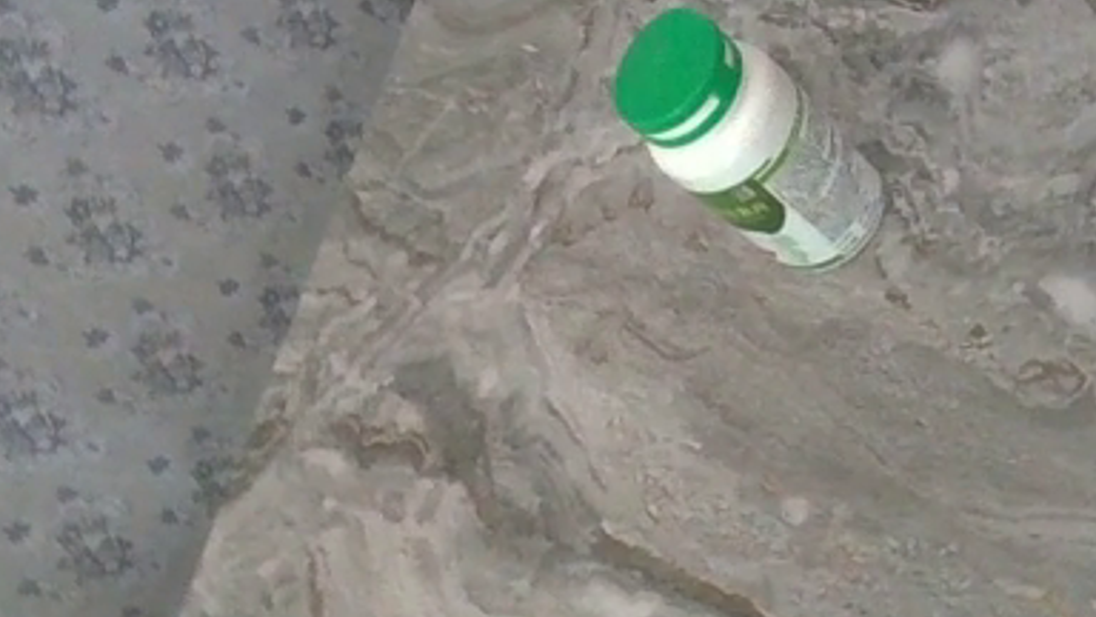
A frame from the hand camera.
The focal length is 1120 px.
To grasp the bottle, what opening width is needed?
Approx. 5 centimeters.
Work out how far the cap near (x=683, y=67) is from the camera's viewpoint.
Approx. 34 centimeters.
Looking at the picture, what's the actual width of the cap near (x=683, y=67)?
Approx. 4 centimeters.
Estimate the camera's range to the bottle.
Approx. 34 centimeters.
